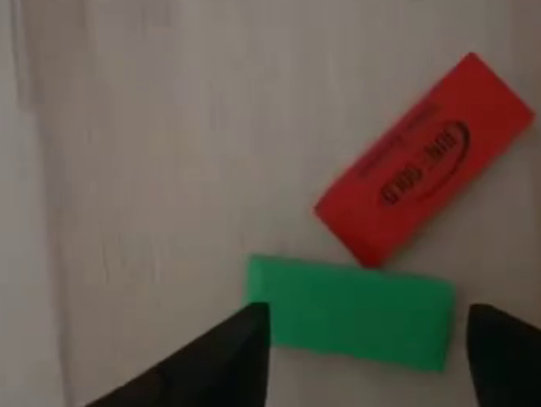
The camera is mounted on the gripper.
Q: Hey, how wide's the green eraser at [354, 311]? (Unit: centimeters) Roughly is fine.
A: About 2 centimeters
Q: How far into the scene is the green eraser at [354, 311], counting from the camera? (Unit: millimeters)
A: About 119 millimeters
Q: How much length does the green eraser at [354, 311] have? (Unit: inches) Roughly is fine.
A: About 2 inches
